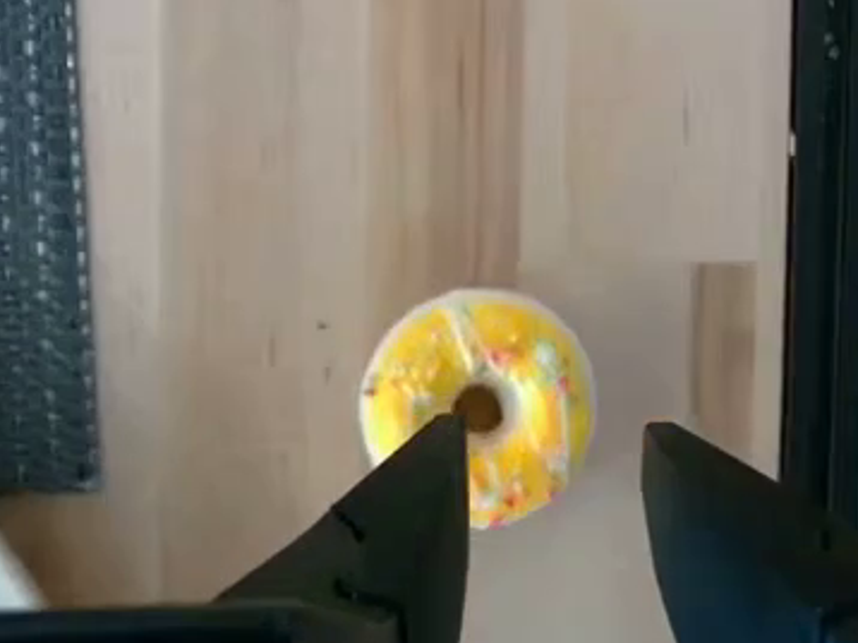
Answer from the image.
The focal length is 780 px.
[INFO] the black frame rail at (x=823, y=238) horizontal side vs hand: right
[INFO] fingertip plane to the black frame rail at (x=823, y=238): 85 mm
